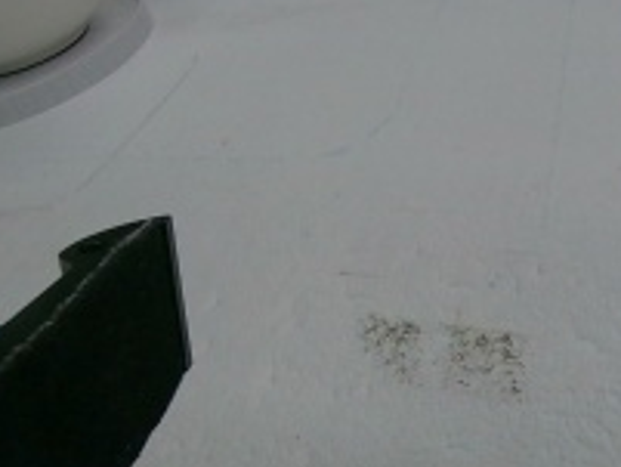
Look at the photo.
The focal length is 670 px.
* **the surface at (x=72, y=20)–the surface at (x=415, y=440) distance:** 320 millimetres
* **measured depth of the surface at (x=72, y=20):** 396 millimetres
* **distance the surface at (x=109, y=276) to the surface at (x=539, y=221):** 173 millimetres
* **measured depth of the surface at (x=415, y=440):** 177 millimetres
* **closer one (the surface at (x=539, y=221), the surface at (x=180, y=168)):** the surface at (x=539, y=221)
